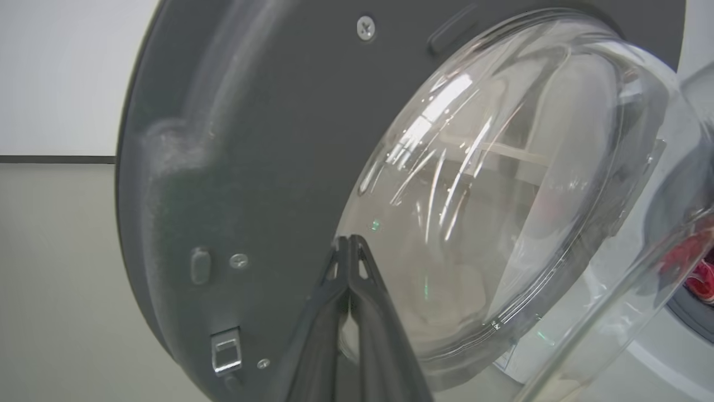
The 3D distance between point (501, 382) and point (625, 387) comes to 8.3 inches.
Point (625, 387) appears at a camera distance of 15.0 inches.
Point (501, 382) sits 21.0 inches from the camera.
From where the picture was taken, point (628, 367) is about 14.6 inches away.
